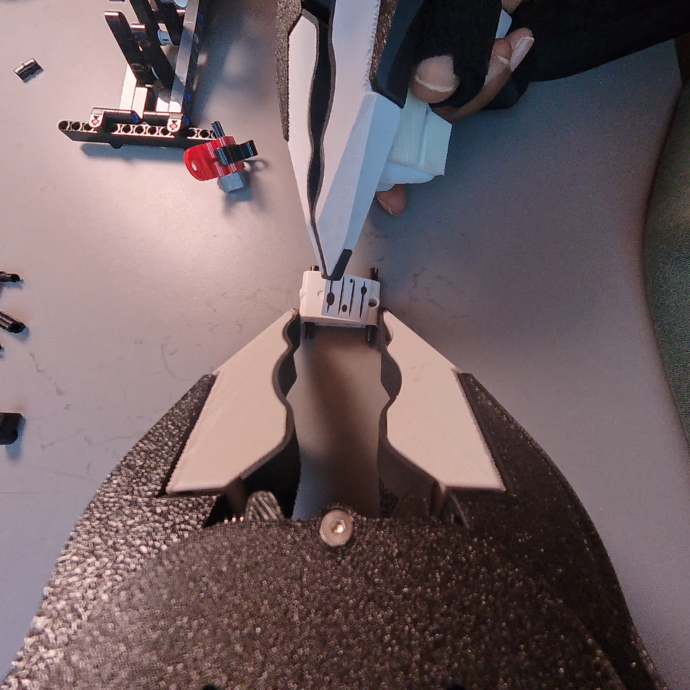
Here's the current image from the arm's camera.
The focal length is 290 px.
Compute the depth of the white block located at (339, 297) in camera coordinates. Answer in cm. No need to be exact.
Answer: Looks like 14 centimeters.
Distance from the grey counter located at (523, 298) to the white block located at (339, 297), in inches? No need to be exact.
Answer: 4 inches
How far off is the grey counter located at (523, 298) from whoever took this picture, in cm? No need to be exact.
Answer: Looks like 15 centimeters.
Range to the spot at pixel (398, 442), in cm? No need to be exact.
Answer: The depth is 7 centimeters.
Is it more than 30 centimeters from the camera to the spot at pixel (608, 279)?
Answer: No.
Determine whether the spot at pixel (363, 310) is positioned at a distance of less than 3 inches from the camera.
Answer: No.
